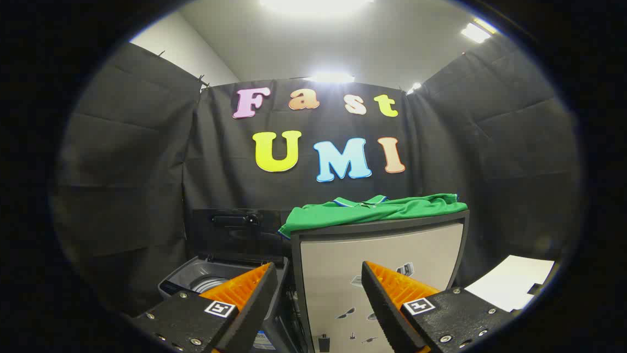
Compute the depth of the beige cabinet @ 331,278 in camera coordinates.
27.6 centimeters
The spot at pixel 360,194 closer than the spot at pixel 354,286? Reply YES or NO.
NO
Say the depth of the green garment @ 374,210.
32.1 centimeters
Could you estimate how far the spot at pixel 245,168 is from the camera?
107.9 centimeters
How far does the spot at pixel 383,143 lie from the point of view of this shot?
113.9 centimeters
